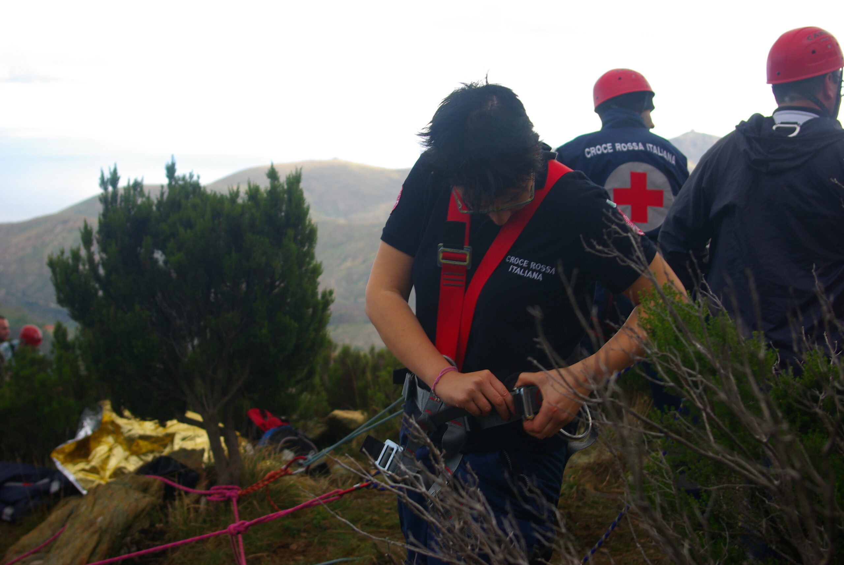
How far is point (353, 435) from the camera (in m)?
4.635
